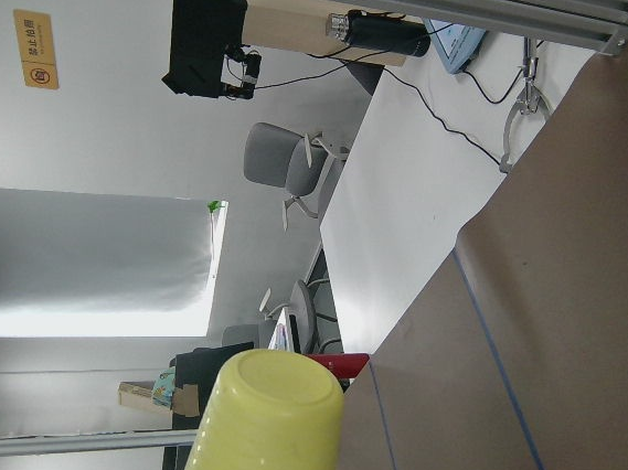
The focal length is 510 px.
(1) What is the depth value of the spot at (586, 195) (feet)? Roughly is fine.
Solution: 2 feet
(2) In three-dimensional space, how far apart are the spot at (294, 191) and the spot at (456, 123) (feet)? Roughly is fine.
Solution: 6 feet
(3) From the spot at (586, 195), how far is the spot at (360, 210) (feet)? Roughly is fine.
Solution: 3 feet
(4) At what distance from the camera does the spot at (390, 233) appear (feet)? Roughly is fine.
Solution: 4 feet
(5) farther from camera: the spot at (294, 191) or the spot at (456, 123)?
Solution: the spot at (294, 191)
(6) What distance is the spot at (331, 248) from the camera at (feet)? Roughly is fine.
Solution: 6 feet
(7) The spot at (276, 45) — depth (feet)? Roughly is fine.
Solution: 4 feet
